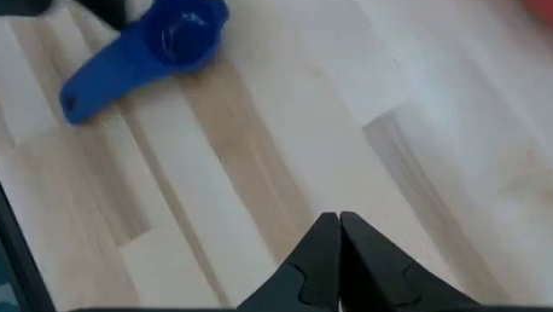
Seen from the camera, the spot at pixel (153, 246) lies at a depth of 26 cm.
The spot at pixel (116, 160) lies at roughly 27 cm from the camera.
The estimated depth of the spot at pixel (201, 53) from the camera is 26 cm.
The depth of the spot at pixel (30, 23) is 29 cm.
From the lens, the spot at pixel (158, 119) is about 27 cm away.
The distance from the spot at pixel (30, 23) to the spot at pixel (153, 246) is 19 cm.
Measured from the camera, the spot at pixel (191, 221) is 25 cm away.
